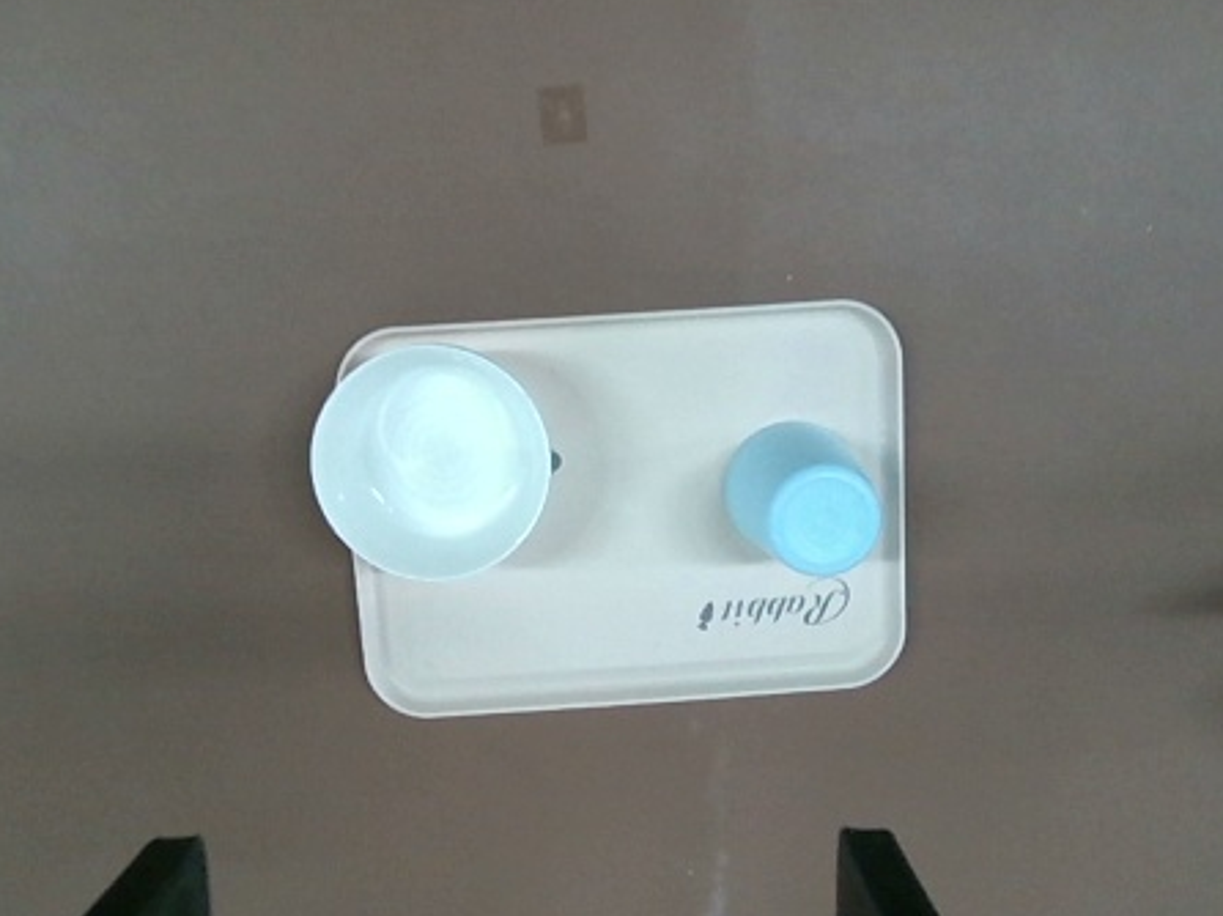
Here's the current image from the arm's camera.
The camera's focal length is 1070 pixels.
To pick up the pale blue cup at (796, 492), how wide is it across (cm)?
6.5 cm
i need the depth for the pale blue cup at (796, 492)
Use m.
0.506 m
